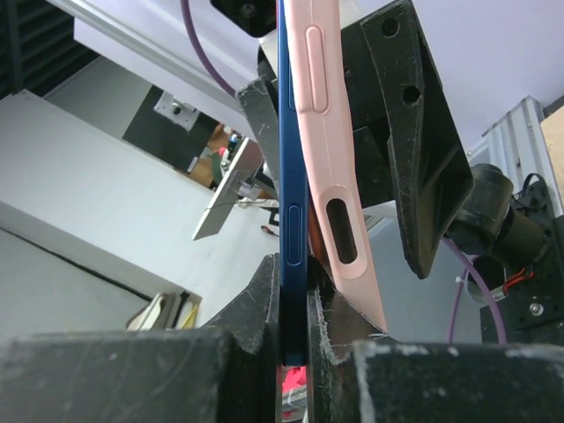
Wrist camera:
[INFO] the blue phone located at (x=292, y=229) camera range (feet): 0.3
